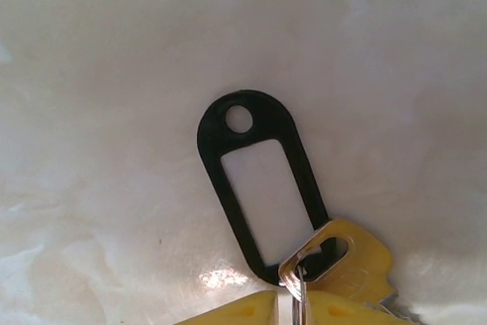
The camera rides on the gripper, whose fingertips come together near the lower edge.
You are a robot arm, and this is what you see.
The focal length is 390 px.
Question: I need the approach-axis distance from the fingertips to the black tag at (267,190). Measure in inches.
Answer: About 0.4 inches.

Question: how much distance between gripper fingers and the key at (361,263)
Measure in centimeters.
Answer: About 2.0 centimeters.

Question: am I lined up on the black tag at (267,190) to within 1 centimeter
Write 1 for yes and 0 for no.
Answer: 0

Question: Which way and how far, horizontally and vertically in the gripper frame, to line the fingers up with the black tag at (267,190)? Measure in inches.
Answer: Left 0.2 inches, up 1.1 inches.

